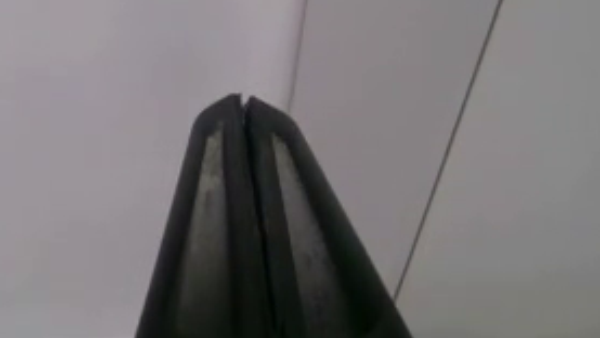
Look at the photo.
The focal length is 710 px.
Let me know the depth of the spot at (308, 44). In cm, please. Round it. I'd estimate 67 centimetres.
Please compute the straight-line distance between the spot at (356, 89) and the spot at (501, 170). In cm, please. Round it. I get 15 centimetres.
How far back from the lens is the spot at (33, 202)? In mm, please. Roughly 763 millimetres.
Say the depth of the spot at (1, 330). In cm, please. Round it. Estimated at 90 centimetres.
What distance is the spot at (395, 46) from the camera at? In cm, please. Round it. Roughly 46 centimetres.
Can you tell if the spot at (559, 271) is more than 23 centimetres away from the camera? Yep
